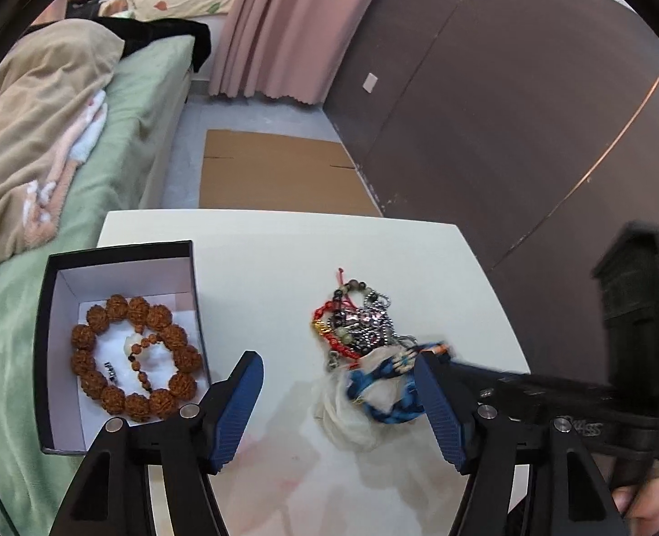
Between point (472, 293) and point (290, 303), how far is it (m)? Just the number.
0.221
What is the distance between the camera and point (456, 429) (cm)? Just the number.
6.5
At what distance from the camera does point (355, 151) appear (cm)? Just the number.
126.4
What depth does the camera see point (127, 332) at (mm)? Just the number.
154
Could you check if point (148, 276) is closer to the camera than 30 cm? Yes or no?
Yes
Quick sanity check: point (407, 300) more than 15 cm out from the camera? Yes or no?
Yes
